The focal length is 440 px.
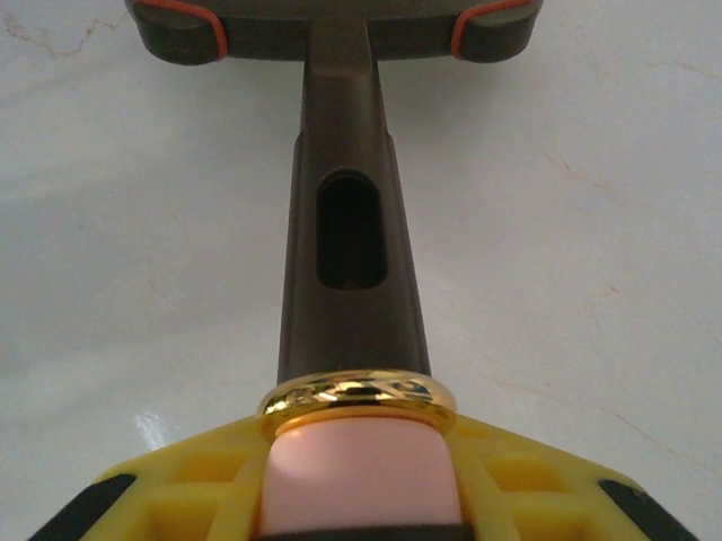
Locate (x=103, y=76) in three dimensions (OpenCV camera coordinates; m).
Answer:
(-0.112, -0.086, 0.193)

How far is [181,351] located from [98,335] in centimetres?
3.2

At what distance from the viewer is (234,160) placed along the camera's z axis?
182 mm

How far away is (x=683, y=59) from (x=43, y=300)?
282 mm

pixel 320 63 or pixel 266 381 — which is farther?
pixel 266 381

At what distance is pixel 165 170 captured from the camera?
0.594ft

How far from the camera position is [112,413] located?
157 mm

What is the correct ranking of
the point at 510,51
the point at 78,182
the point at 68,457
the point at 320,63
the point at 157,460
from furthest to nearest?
1. the point at 78,182
2. the point at 68,457
3. the point at 510,51
4. the point at 320,63
5. the point at 157,460

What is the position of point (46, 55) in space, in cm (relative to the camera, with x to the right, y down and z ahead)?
(-13.9, -9.6, 19.6)

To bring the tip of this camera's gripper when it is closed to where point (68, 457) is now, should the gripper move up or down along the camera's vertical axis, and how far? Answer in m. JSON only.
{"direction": "down", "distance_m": 0.032}

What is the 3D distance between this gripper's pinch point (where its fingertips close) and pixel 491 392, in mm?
79

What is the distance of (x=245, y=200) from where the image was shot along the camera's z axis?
0.581ft

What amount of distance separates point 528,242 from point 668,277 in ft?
0.177

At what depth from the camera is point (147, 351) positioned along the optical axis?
0.534 ft

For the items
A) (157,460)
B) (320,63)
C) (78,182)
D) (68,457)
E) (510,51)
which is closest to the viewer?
(157,460)

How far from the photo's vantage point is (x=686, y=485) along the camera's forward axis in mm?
149

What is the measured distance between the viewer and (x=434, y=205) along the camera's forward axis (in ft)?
0.575

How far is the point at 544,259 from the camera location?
16.9 centimetres

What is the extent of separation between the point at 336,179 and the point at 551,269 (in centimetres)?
11.6

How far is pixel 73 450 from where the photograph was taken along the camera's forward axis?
15.5 cm

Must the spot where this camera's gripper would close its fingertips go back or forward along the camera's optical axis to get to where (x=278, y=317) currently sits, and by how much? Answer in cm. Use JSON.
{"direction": "forward", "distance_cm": 7.1}

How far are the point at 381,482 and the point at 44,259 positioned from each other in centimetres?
17.5

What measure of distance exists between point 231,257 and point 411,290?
0.364 feet

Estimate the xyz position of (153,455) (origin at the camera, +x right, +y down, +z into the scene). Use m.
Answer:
(-0.032, 0.029, 0.069)

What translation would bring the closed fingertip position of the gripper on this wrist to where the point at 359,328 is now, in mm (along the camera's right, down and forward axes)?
(-1, -25, -25)
